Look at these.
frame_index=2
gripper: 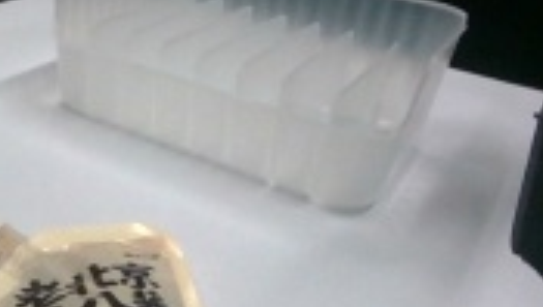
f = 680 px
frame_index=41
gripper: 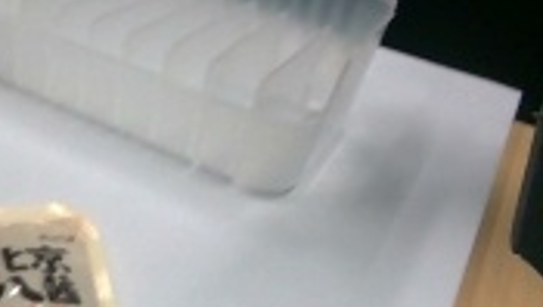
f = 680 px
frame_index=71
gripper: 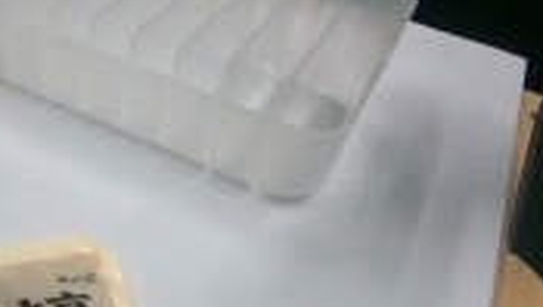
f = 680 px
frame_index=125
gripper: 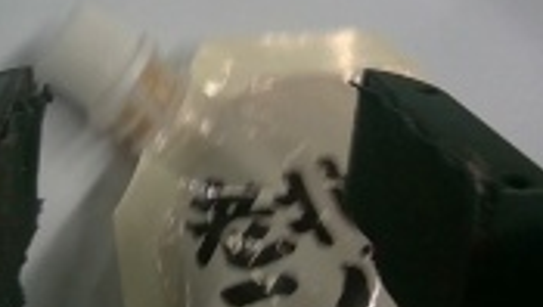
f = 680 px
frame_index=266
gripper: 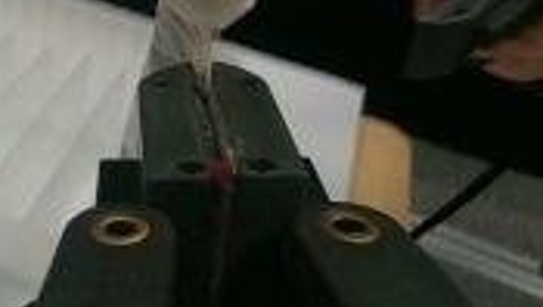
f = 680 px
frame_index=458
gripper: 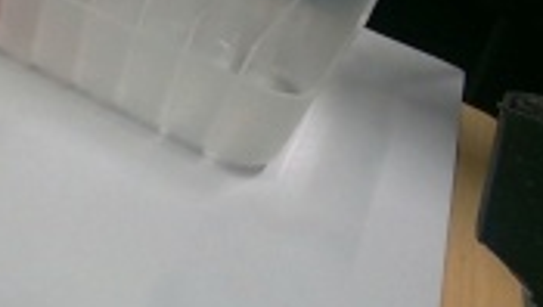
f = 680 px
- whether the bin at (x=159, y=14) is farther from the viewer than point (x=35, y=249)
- Yes
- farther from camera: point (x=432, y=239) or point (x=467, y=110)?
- From the camera's viewpoint, the farther of point (x=432, y=239) and point (x=467, y=110) is point (x=467, y=110).
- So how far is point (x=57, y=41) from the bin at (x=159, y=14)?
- The straight-line distance between point (x=57, y=41) and the bin at (x=159, y=14) is 99 mm.
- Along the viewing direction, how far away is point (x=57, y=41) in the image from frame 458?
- The camera depth at point (x=57, y=41) in the image from frame 458 is 322 mm.
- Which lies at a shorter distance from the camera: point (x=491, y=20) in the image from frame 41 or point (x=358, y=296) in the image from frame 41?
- From the camera's viewpoint, the closer of point (x=491, y=20) in the image from frame 41 and point (x=358, y=296) in the image from frame 41 is point (x=358, y=296) in the image from frame 41.
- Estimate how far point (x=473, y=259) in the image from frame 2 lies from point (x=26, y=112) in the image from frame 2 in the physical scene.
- The distance of point (x=26, y=112) in the image from frame 2 from point (x=473, y=259) in the image from frame 2 is about 273 mm.
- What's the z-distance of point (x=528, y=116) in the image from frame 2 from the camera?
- The distance from the camera to point (x=528, y=116) in the image from frame 2 is 555 mm.
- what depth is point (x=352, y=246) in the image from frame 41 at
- From where the picture was taken, point (x=352, y=246) in the image from frame 41 is about 359 mm away.
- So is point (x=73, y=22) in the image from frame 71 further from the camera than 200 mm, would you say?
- Yes
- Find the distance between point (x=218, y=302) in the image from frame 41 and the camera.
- Point (x=218, y=302) in the image from frame 41 is at a depth of 300 mm.
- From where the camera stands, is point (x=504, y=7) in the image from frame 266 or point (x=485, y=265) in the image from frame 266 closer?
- Of point (x=485, y=265) in the image from frame 266 and point (x=504, y=7) in the image from frame 266, the one nearer the lens is point (x=504, y=7) in the image from frame 266.
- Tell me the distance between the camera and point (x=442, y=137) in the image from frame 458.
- Judging by eye, point (x=442, y=137) in the image from frame 458 is 463 mm from the camera.
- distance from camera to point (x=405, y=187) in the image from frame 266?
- Point (x=405, y=187) in the image from frame 266 appears at a camera distance of 514 mm.
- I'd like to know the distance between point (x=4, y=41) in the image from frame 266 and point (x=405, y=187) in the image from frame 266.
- Point (x=4, y=41) in the image from frame 266 and point (x=405, y=187) in the image from frame 266 are 298 mm apart.
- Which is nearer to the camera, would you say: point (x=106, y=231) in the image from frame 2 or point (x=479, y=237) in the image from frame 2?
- In the comparison between point (x=106, y=231) in the image from frame 2 and point (x=479, y=237) in the image from frame 2, the closer to the camera is point (x=106, y=231) in the image from frame 2.
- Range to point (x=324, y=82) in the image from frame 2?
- The image puts point (x=324, y=82) in the image from frame 2 at a depth of 410 mm.
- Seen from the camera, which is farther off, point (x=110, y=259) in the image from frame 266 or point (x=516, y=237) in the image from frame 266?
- Given point (x=110, y=259) in the image from frame 266 and point (x=516, y=237) in the image from frame 266, the farther one from the lens is point (x=516, y=237) in the image from frame 266.
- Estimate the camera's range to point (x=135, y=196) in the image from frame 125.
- Measured from the camera, point (x=135, y=196) in the image from frame 125 is 128 mm away.
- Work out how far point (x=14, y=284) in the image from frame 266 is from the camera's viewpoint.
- Looking through the camera, point (x=14, y=284) in the image from frame 266 is about 332 mm away.
